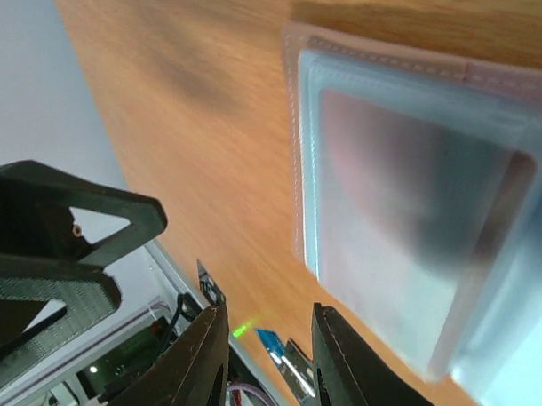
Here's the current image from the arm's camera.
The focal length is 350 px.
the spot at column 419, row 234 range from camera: 93 millimeters
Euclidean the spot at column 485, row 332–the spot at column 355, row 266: 43 millimeters
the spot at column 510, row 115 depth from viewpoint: 66 millimeters
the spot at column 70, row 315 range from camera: 111 millimeters
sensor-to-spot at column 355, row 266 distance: 123 millimeters
